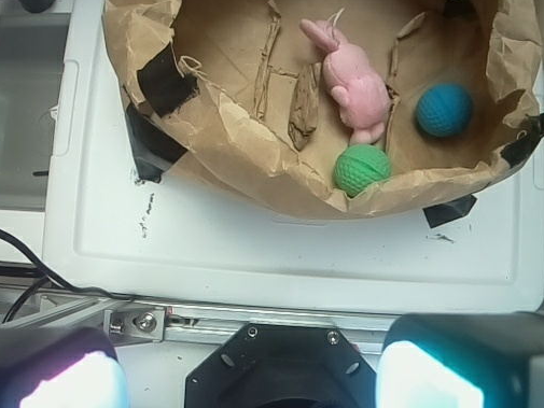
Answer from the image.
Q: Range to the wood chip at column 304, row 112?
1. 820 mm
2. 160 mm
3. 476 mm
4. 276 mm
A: 4. 276 mm
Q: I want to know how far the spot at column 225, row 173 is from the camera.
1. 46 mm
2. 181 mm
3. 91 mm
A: 2. 181 mm
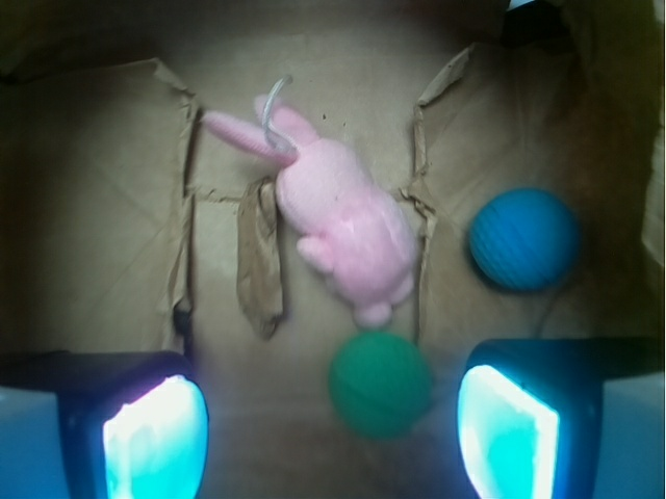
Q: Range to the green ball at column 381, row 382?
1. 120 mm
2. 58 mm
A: 1. 120 mm
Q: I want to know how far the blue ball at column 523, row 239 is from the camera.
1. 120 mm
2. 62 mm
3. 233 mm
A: 1. 120 mm
